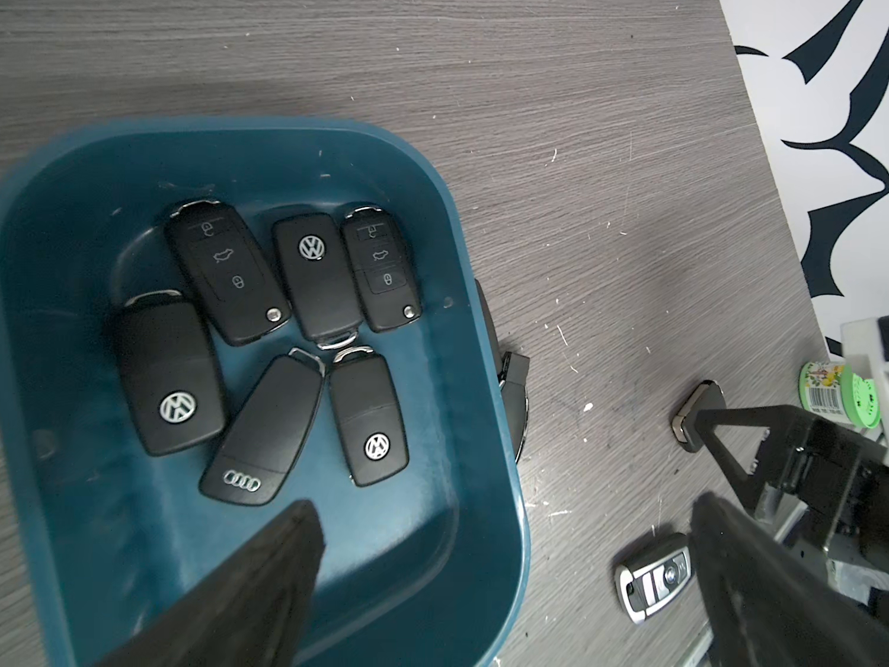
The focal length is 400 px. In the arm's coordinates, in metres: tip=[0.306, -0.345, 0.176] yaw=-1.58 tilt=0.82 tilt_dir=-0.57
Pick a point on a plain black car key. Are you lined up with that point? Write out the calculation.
Plain black car key: at (367, 408)
Where the gripper would land if lowered straight down: (372, 447)
Error right in the picture ≈ -0.004 m
Error up in the picture ≈ 0.019 m
Picture right, in the arm's axes = (cos(yaw), sin(yaw)) = (cos(-1.58), sin(-1.58)) = (-0.009, -1.000)
Picture up, in the arm's axes = (-sin(yaw), cos(yaw)) = (1.000, -0.009)
Move = error right * picture right + error up * picture up = -0.004 * (-0.009, -1.000) + 0.019 * (1.000, -0.009) = (0.019, 0.004) m
Target = tip + move = (0.306, -0.345) + (0.019, 0.004) = (0.325, -0.341) m
Distance to move = sqrt(0.019^2 + 0.004^2) = 0.019 m
Lined up (within 0.02 m)? 0.019 < 0.02, so yes
